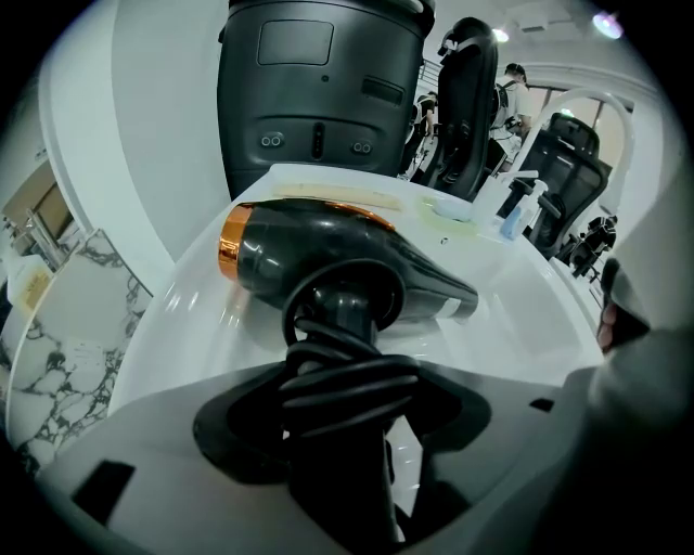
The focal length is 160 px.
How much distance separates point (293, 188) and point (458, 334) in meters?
0.419

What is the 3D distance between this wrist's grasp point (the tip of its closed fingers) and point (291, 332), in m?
0.049

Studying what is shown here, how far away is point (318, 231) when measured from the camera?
9.7 centimetres

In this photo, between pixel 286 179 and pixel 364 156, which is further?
pixel 364 156

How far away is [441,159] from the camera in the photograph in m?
0.497

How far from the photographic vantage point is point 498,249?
30.6cm

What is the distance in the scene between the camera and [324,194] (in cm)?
23.5

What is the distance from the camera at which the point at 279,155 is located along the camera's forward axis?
34.7 cm

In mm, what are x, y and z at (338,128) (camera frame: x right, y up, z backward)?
(-20, 380, -325)

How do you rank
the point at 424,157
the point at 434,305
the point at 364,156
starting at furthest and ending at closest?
the point at 424,157 > the point at 364,156 > the point at 434,305

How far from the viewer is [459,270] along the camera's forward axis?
1.088 feet

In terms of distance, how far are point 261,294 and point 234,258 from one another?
30 millimetres

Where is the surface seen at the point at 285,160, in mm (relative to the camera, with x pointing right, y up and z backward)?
(-160, 312, -361)

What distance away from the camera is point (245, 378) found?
66 mm

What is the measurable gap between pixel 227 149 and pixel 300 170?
0.261 metres

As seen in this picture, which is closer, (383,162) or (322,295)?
(322,295)

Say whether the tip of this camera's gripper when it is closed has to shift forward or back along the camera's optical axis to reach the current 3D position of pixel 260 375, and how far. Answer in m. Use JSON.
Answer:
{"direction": "back", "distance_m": 0.040}

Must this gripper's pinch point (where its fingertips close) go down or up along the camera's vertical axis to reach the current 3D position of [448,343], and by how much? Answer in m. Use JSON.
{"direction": "down", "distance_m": 0.074}

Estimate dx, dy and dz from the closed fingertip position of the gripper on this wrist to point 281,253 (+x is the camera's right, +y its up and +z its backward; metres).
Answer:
(-0.048, 0.070, 0.014)

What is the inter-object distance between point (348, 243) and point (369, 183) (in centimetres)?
24.3

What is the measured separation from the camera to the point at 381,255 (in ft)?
0.340

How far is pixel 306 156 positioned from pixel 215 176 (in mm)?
228

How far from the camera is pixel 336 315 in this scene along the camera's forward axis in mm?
94

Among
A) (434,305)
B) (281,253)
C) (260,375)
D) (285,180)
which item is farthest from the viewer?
(285,180)

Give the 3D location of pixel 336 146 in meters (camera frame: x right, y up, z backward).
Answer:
(-0.026, 0.348, -0.360)

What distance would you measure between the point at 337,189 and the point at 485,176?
0.533 metres
